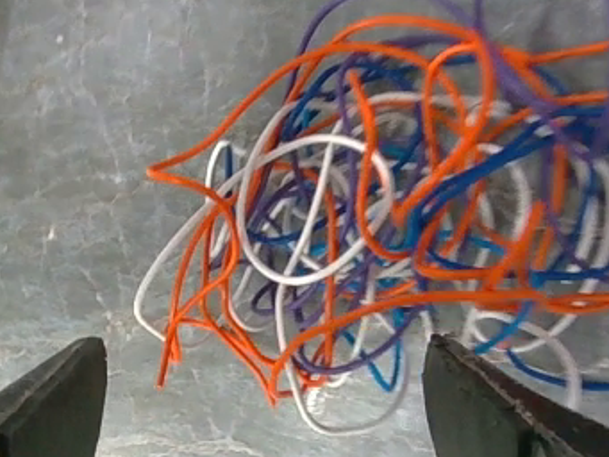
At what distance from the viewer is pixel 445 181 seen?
171 mm

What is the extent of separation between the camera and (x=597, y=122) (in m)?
0.176

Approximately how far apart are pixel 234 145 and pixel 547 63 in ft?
0.318

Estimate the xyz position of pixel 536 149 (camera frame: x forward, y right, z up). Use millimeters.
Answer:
(178, 58, 20)

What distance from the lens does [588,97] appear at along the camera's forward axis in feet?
0.589

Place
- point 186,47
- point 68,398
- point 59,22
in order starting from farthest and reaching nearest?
point 59,22, point 186,47, point 68,398

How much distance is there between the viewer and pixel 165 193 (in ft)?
0.799

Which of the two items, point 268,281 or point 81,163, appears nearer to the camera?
point 268,281

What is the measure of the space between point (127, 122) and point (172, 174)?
0.088ft

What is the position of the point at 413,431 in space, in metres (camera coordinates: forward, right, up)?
(0.212, 0.033, -0.062)

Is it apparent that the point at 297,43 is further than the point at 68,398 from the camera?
Yes

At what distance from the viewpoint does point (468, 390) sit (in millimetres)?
118

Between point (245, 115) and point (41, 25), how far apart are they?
9.5 centimetres

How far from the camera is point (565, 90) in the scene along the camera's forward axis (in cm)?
18.4

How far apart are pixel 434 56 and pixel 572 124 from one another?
0.140 ft

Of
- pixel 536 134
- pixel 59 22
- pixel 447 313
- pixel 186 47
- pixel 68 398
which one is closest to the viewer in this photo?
pixel 68 398

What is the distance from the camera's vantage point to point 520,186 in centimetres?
18.5

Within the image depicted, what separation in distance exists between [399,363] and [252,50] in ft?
0.352

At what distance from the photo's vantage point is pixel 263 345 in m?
0.229

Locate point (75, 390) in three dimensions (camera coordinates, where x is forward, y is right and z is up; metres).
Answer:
(0.124, -0.042, -0.030)

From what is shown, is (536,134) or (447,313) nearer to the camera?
(536,134)

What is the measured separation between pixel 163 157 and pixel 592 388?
0.153 metres

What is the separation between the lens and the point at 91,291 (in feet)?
0.864
